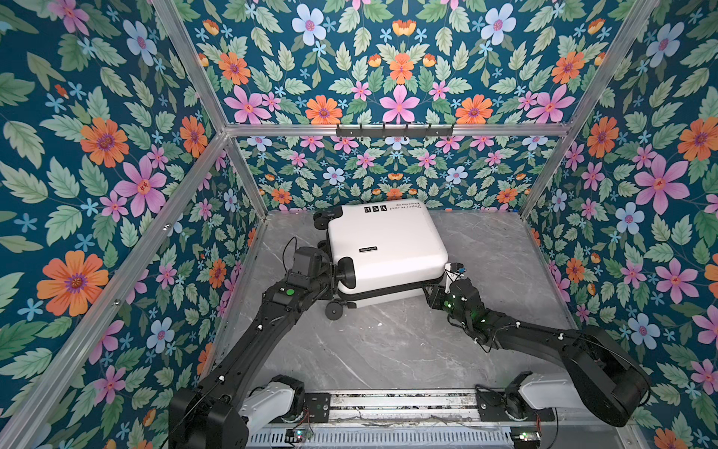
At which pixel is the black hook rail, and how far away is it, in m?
(360, 132), 0.933 m
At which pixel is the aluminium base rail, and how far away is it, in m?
(371, 407), 0.761 m
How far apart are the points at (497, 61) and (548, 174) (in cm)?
50.2
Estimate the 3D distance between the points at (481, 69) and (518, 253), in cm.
67.1
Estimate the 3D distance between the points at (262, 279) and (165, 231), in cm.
39.4
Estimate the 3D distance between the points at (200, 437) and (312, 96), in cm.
87.3
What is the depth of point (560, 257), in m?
1.033
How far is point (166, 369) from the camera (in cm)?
72.4
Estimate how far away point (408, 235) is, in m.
0.875
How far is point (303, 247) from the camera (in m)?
0.645
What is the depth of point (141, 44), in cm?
64.5
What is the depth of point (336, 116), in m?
0.921
